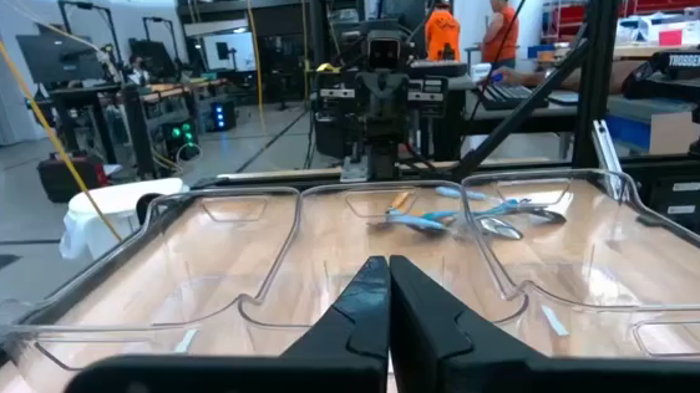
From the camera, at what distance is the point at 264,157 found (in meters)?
3.650

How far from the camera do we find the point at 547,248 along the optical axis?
0.496 metres

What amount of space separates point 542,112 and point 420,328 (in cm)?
93.4

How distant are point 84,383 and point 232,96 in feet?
16.747

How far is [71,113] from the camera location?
11.332 feet

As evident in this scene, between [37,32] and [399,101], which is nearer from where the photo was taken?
[399,101]

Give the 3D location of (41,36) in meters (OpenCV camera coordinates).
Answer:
(-2.589, -1.342, 3.368)

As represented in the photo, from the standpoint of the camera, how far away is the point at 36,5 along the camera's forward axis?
386.1 cm

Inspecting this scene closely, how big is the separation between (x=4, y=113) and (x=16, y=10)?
1393 mm

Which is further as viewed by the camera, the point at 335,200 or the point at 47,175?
the point at 47,175

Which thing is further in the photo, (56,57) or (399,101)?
(56,57)

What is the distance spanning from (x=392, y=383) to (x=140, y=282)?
1.129ft

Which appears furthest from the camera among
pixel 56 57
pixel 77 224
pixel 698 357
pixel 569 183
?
pixel 56 57

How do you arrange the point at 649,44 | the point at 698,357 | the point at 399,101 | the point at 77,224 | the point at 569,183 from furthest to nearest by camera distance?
the point at 649,44 > the point at 77,224 > the point at 569,183 > the point at 399,101 > the point at 698,357

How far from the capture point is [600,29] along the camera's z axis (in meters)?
0.671

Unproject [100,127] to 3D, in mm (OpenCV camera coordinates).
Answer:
(-2225, -614, 3563)

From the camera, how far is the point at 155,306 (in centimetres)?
43.5

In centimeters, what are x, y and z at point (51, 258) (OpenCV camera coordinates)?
(-186.9, 38.6, 246.9)

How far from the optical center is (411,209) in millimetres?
644

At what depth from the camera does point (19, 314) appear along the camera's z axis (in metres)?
0.412

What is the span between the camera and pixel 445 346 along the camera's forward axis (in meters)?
0.061

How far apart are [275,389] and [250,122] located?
17.931 feet

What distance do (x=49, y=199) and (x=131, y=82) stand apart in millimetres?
1274
